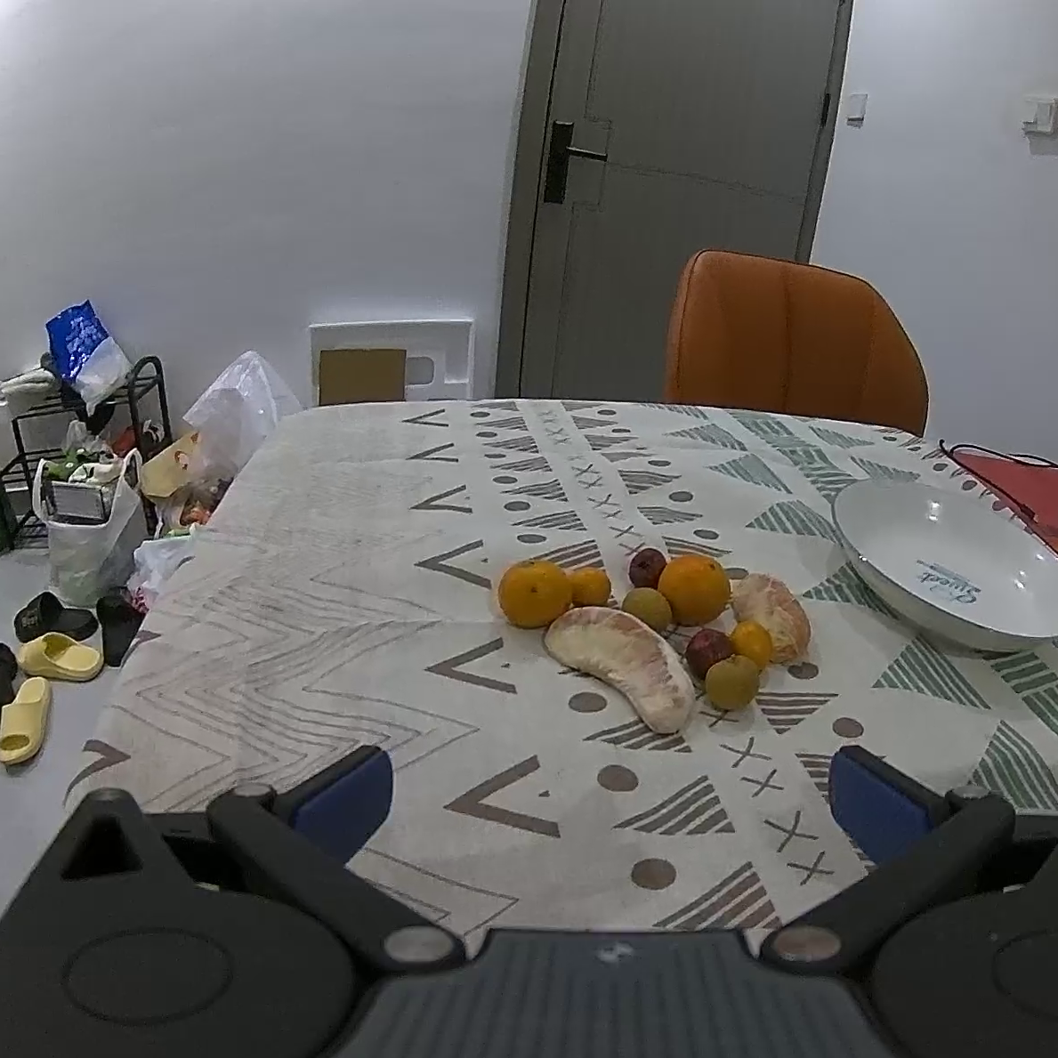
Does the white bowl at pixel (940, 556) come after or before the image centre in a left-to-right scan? after
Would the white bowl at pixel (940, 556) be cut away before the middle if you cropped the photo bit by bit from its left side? no
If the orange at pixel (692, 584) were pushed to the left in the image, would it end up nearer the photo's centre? yes
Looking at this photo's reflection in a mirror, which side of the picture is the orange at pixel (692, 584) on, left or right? left
